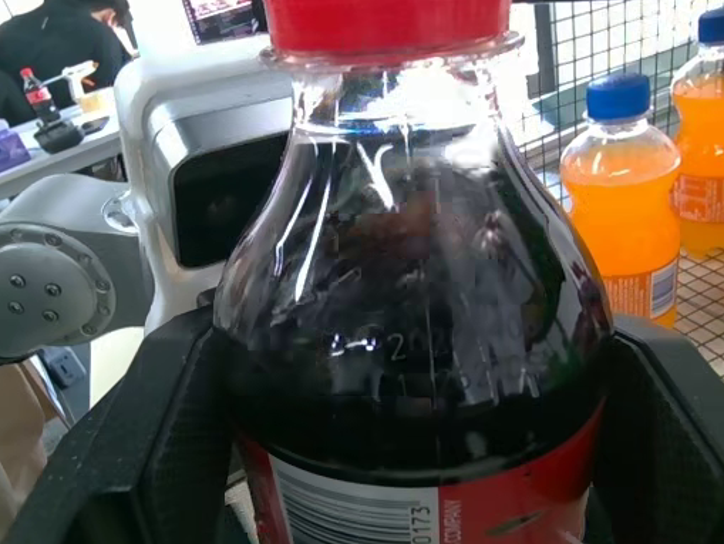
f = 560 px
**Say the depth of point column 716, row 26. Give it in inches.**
Somewhere near 13.6 inches.

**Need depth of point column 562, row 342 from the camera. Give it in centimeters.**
Estimated at 6.9 centimeters.

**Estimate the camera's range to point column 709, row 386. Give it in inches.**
Somewhere near 2.7 inches.

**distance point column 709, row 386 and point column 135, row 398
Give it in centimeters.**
Close to 6.9 centimeters.

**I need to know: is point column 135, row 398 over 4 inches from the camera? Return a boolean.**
False

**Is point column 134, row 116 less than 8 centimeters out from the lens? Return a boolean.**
False

